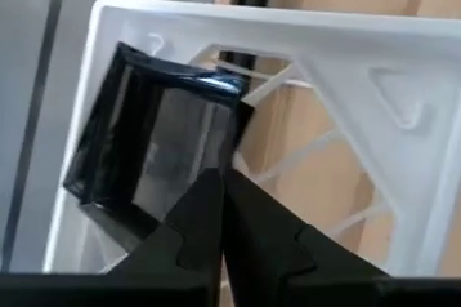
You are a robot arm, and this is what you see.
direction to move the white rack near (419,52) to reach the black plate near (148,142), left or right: left
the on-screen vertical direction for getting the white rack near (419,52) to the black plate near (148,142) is down
